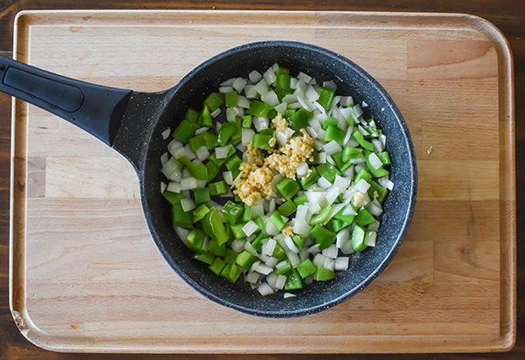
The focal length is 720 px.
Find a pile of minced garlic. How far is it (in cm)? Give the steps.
Location: (271, 163)
Opposite edges: (239, 196), (305, 131)
Size in pixels = sqrt((305 - 239)^2 + (196 - 131)^2) = 93 px
Actual size ≈ 8.0 cm
Depth = focal length * actual size / size in pixels = 720 * 8.0 / 93 = 61.9 cm
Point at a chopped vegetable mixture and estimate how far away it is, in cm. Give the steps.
Location: (276, 181)
Opposite edges: (161, 186), (388, 174)
Size in pixels = sqrt((388 - 161)^2 + (186 - 174)^2) = 227 px
Actual size ≈ 20.0 cm
Depth = focal length * actual size / size in pixels = 720 * 20.0 / 227 = 63.4 cm
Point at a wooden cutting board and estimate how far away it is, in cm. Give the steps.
Location: (129, 276)
Opposite edges: (14, 199), (511, 182)
Size in pixels = sqrt((511 - 14)^2 + (199 - 182)^2) = 497 px
Actual size ≈ 44.3 cm
Depth = focal length * actual size / size in pixels = 720 * 44.3 / 497 = 64.2 cm
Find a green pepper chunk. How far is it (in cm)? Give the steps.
Location: (214, 227)
Opposite edges: (208, 211), (223, 243)
Size in pixels = sqrt((223 - 208)^2 + (243 - 211)^2) = 35 px
Actual size ≈ 3.0 cm
Depth = focal length * actual size / size in pixels = 720 * 3.0 / 35 = 61.7 cm
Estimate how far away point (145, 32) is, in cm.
64.4
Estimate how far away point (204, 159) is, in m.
0.642
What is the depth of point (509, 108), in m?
0.652
